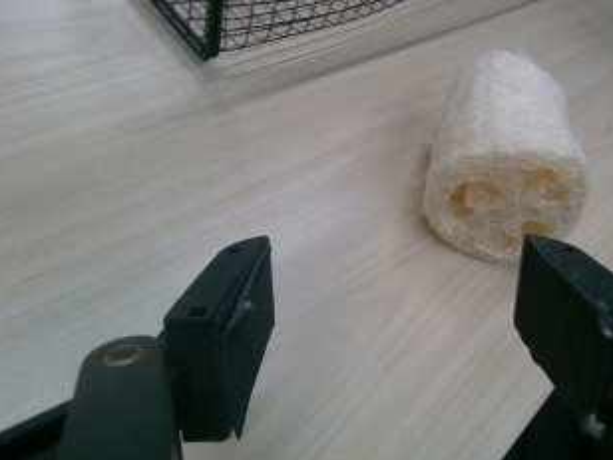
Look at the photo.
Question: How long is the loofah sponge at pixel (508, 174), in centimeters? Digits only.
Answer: 9

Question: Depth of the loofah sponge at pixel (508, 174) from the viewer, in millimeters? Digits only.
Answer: 161

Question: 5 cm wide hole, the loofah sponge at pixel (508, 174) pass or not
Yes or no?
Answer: No

